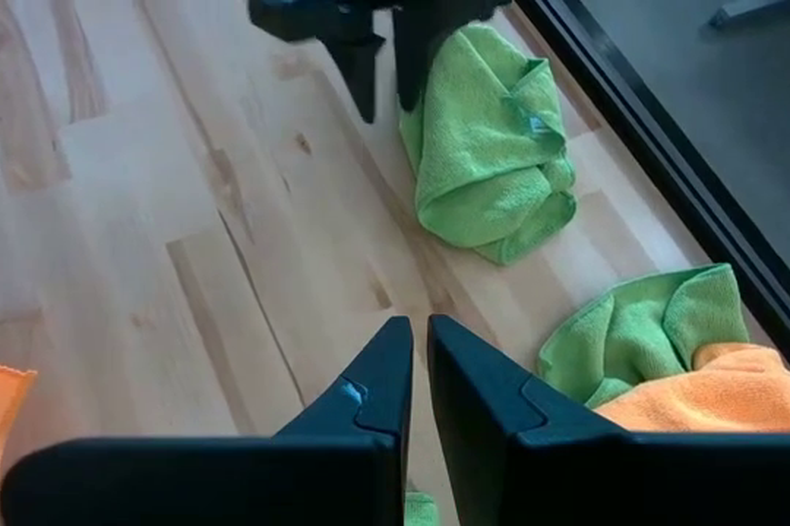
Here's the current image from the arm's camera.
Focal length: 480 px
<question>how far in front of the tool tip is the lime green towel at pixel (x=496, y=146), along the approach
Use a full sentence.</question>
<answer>Depth-wise, along the approach, the lime green towel at pixel (x=496, y=146) lies in front of the fingers by 0.277 m.</answer>
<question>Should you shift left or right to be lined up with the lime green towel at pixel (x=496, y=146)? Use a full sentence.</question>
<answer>In this image, the lime green towel at pixel (x=496, y=146) sits on the gripper's right.</answer>
